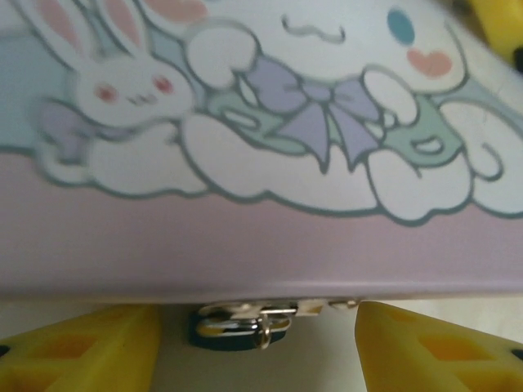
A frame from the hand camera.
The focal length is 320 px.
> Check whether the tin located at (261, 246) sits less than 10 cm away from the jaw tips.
yep
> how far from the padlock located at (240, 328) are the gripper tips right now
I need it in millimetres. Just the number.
11
